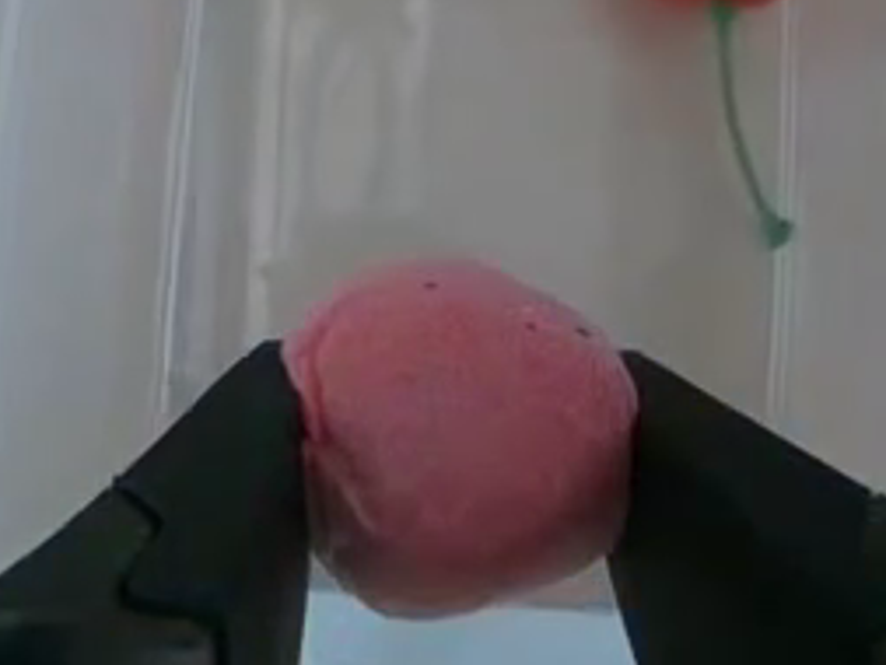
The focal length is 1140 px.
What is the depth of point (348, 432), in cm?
9.0
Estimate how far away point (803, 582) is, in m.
0.065
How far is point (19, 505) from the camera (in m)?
0.146
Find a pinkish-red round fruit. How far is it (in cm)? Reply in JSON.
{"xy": [460, 432], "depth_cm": 8.9}
